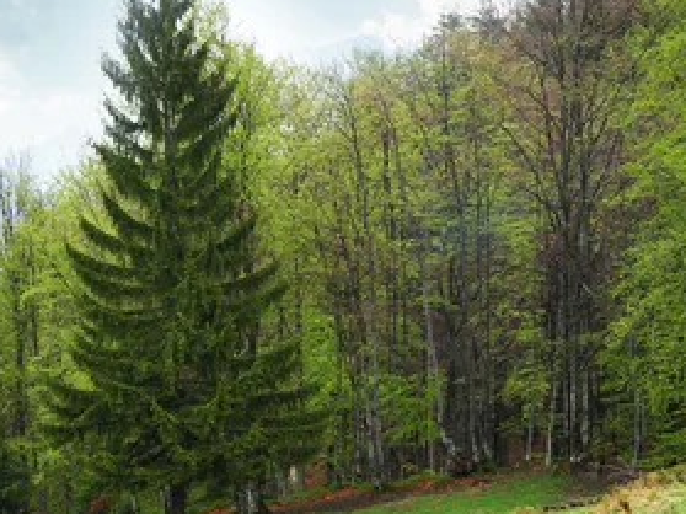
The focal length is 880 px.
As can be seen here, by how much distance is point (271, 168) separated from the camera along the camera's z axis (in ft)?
128

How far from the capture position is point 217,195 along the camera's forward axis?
105 feet

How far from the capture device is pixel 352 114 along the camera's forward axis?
4237 centimetres

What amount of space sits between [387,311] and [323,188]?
22.3 ft

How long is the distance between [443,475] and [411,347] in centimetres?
852

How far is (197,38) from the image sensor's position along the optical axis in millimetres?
36720

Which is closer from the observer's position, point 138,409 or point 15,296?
point 138,409

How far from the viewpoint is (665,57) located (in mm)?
31436

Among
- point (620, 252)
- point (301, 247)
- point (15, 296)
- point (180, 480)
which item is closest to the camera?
point (180, 480)

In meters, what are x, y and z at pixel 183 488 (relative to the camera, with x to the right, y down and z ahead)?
(-5.41, 7.91, 30.23)

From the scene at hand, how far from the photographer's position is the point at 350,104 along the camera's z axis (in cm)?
4262

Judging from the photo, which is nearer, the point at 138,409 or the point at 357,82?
the point at 138,409

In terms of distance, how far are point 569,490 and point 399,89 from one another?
22131 millimetres

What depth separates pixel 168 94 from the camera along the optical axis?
1273 inches

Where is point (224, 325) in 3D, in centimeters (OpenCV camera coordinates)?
(-408, 245, 3139)

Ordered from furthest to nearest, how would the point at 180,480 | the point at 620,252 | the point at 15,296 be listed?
the point at 15,296 → the point at 620,252 → the point at 180,480

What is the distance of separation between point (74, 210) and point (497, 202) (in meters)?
20.0

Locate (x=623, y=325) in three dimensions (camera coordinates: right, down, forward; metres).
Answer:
(9.76, 2.38, 29.68)

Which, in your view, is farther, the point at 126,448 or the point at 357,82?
the point at 357,82

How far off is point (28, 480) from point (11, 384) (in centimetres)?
718

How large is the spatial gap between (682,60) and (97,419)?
77.9 ft

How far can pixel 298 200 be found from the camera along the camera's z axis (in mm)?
41297

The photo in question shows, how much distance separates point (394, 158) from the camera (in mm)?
43080
